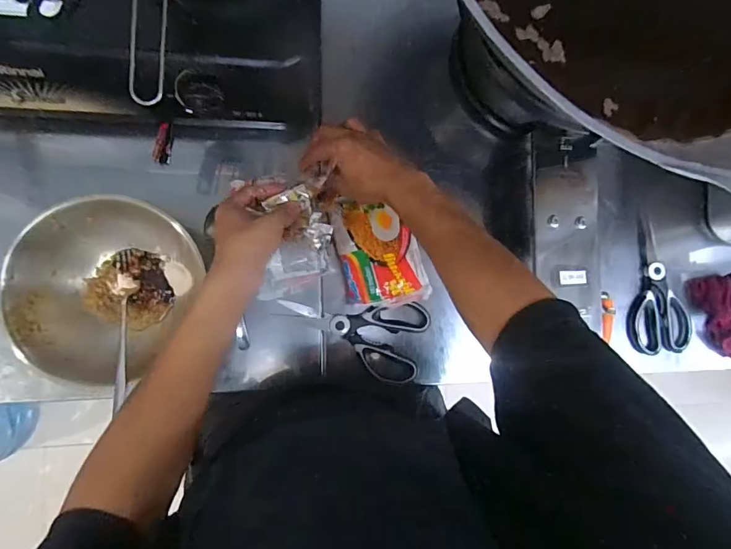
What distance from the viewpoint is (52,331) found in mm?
469

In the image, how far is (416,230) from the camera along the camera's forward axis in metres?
0.435

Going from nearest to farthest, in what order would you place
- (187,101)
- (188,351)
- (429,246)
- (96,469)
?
(96,469), (188,351), (429,246), (187,101)

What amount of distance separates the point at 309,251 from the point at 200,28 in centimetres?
28.8

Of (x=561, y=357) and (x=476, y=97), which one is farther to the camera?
(x=476, y=97)

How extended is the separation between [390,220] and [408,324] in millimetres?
134

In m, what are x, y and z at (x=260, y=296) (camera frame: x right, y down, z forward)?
(-0.126, 0.026, 0.528)

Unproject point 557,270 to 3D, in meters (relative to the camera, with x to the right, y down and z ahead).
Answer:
(0.225, -0.005, 0.513)

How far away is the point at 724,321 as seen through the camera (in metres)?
0.612

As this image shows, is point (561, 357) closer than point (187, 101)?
Yes

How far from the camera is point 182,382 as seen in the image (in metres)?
0.356

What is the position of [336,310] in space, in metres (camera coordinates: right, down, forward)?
(-0.037, 0.045, 0.552)

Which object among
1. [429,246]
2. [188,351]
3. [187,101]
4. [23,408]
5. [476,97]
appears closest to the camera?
[188,351]

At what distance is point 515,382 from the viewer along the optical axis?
359mm

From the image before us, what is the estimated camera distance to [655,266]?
1.989 feet

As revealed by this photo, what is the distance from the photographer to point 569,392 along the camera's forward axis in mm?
324

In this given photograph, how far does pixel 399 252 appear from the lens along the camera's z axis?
533 mm

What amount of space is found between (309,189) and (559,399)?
1.067 ft

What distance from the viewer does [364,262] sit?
1.739 feet

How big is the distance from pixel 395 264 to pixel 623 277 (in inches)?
13.36

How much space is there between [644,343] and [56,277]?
2.425ft

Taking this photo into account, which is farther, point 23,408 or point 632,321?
point 23,408

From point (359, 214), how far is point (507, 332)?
244mm
